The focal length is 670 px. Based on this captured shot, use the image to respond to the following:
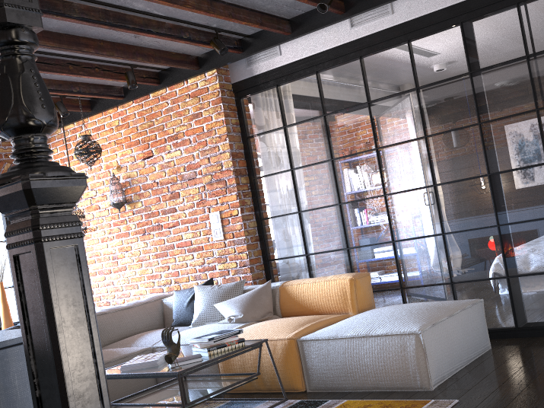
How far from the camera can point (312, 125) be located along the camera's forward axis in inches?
224

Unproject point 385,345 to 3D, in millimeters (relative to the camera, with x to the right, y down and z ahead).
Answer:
(662, 829, 3901)

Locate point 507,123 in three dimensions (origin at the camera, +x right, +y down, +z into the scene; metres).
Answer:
(1.67, -0.57, 4.70)

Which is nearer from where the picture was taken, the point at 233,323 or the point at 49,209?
the point at 49,209

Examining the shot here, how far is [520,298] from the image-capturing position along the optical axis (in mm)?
4719

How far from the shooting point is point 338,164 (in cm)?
557

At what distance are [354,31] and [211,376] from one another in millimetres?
2884

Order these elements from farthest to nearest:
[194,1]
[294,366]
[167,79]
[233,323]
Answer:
[167,79] → [233,323] → [194,1] → [294,366]

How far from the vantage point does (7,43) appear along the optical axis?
1.85 metres

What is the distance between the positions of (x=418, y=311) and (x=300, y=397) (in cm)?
91

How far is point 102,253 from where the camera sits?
715 centimetres

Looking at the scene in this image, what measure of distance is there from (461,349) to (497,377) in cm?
35

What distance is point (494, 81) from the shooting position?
474 cm

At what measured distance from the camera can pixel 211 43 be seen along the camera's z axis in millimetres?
5399

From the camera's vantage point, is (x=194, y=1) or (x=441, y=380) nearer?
(x=441, y=380)

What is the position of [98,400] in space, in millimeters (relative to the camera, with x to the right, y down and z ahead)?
(-469, 533, 1847)

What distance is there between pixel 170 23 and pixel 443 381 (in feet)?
10.6

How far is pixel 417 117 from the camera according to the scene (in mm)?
5116

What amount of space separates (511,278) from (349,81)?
200 centimetres

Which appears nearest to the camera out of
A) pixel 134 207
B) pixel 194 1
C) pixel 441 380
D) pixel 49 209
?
pixel 49 209

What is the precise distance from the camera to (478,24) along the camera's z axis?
479 centimetres

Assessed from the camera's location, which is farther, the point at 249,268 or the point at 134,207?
the point at 134,207

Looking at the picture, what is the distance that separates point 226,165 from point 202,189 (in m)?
0.36
